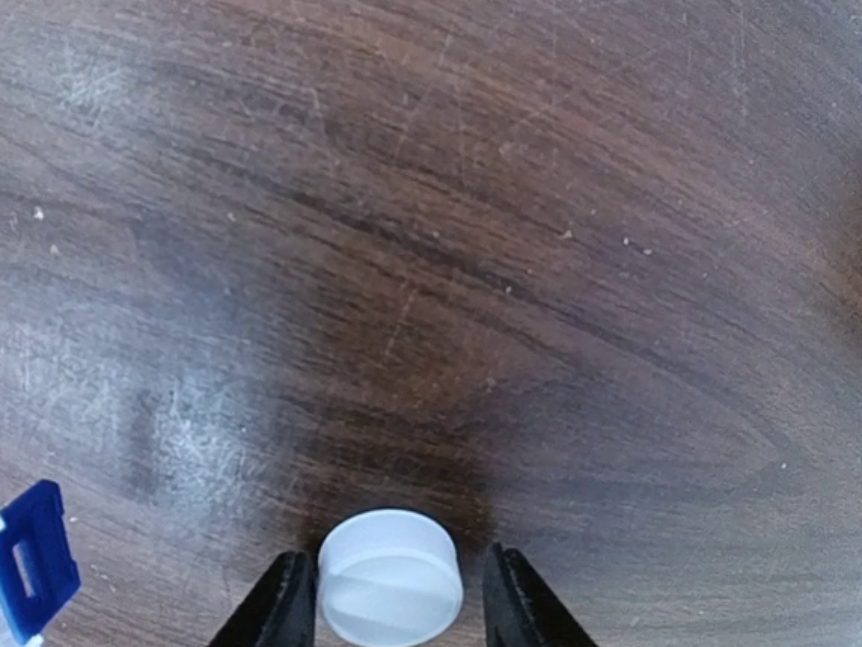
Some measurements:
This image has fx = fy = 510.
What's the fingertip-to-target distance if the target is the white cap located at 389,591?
About 9 mm

